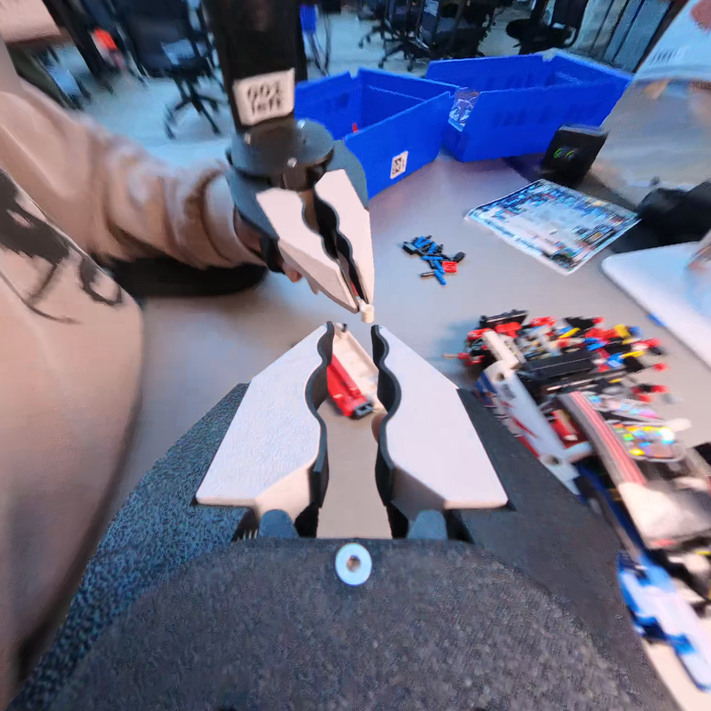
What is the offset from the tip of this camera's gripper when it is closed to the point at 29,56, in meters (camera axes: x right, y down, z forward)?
(-0.512, -0.455, 0.315)

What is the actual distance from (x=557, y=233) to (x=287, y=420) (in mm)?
471

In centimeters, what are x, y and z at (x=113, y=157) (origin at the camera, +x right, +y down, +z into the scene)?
(-24.5, -20.1, 30.2)

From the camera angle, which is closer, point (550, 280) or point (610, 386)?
point (610, 386)

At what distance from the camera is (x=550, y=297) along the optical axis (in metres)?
0.336

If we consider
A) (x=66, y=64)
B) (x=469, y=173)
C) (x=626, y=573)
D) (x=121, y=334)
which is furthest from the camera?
(x=66, y=64)

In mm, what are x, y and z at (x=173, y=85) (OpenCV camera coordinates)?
(-1920, -2843, 3140)

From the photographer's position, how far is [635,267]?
1.166 ft

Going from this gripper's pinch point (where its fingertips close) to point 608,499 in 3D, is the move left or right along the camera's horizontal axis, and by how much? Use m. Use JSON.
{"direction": "right", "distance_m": 0.140}

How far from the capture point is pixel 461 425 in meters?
0.081

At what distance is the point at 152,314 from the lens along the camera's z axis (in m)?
0.334

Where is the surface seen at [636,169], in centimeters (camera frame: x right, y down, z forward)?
(62.4, -41.3, 66.3)

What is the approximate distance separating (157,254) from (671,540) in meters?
0.493

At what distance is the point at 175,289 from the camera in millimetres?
341

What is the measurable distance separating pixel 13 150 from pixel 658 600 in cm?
51.0

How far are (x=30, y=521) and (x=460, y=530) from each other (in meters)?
0.242

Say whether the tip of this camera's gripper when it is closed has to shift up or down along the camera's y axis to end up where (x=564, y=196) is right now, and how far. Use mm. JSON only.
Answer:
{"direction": "up", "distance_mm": 233}

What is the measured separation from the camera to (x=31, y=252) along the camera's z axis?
0.681 feet

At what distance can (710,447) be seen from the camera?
0.172 meters

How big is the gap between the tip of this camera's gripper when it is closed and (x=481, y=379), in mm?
138

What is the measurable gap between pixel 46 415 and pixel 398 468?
0.228m

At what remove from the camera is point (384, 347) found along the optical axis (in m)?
0.115

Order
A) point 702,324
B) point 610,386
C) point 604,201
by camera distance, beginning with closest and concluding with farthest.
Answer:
point 610,386 → point 702,324 → point 604,201

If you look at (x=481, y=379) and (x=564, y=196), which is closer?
(x=481, y=379)

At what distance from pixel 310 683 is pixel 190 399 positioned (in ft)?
0.895

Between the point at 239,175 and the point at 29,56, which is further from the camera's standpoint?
the point at 29,56

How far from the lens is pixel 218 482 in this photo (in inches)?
2.61
